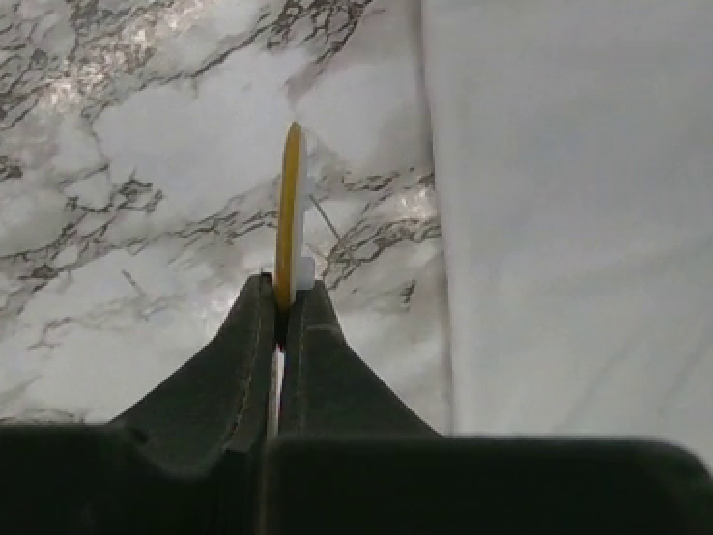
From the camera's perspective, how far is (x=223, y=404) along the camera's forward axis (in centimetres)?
8.7

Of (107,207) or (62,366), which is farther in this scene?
(62,366)

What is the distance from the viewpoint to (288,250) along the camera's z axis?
13.3 centimetres

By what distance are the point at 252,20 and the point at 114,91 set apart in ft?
0.144

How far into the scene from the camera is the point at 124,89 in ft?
0.671

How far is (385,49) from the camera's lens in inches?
7.82

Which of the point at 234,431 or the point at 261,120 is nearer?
the point at 234,431

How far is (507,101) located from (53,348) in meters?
0.161

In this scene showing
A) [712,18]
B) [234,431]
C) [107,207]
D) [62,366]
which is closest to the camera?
[234,431]

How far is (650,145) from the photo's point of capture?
21.0cm

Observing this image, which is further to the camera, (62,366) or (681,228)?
(62,366)

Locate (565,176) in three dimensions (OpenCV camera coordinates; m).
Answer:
(0.059, -0.026, 0.214)

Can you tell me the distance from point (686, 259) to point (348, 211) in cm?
10.0

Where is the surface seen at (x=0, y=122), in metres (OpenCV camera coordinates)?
(-0.102, -0.041, 0.209)

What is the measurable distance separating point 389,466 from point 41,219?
0.213 metres

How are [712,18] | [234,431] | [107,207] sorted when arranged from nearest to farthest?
[234,431] → [712,18] → [107,207]

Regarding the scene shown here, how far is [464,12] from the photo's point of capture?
0.194 m

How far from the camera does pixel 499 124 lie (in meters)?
0.208

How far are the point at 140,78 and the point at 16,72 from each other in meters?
0.035

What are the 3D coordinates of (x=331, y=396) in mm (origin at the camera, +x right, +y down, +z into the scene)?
(-3, 15, 89)

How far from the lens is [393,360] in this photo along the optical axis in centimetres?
24.2

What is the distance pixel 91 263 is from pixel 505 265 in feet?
0.410

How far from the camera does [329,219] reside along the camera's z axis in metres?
0.221
